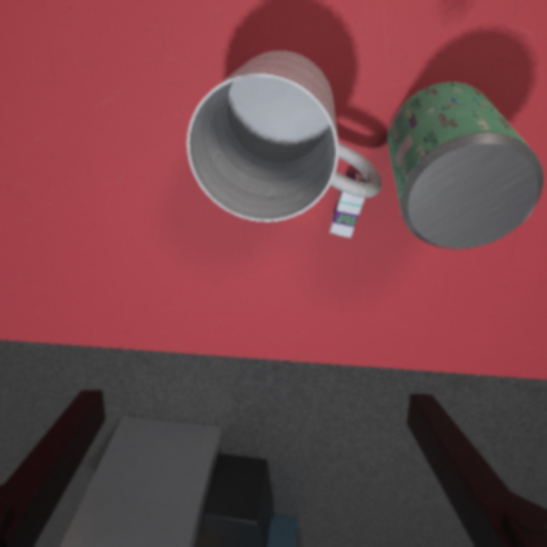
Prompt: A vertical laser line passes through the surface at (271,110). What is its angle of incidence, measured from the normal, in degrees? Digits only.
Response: 0

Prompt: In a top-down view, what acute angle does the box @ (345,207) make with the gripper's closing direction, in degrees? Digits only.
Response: 82

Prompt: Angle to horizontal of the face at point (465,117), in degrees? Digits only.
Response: 90

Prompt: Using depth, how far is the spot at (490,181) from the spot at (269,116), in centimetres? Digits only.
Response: 17

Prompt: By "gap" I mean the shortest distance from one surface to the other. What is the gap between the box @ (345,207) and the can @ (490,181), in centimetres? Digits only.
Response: 2

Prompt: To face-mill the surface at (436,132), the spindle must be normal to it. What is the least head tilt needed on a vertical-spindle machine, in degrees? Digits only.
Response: 90

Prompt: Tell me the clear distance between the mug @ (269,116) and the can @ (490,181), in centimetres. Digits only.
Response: 1

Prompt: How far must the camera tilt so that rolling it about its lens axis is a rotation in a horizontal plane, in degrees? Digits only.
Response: 39

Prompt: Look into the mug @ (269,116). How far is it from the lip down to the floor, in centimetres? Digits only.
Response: 9

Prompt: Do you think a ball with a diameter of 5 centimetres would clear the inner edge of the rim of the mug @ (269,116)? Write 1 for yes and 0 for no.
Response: 1

